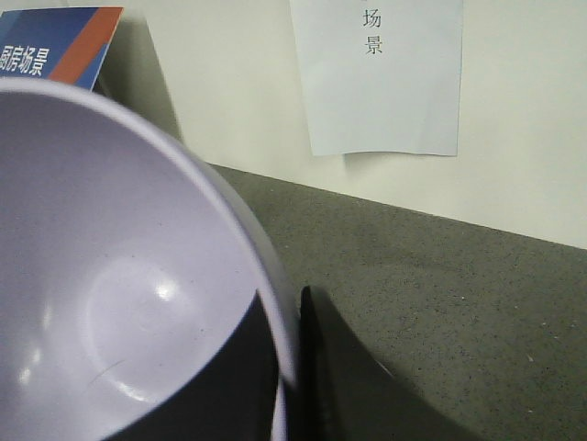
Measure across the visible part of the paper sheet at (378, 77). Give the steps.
Real span ≈ 20.3 cm
Endpoints: (302, 77), (459, 77)
Span in the image = 459 - 302 = 157 px
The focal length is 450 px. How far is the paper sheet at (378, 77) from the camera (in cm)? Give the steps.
Distance = focal length · real span / span in the image = 450 · 20.3 / 157 = 58.2 cm
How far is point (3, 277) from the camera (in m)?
0.151
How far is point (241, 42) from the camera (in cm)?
74.3
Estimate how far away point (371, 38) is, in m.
0.568
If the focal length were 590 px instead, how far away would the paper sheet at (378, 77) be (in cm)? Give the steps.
Distance = focal length · real span / span in the image = 590 · 20.3 / 157 = 76.3 cm
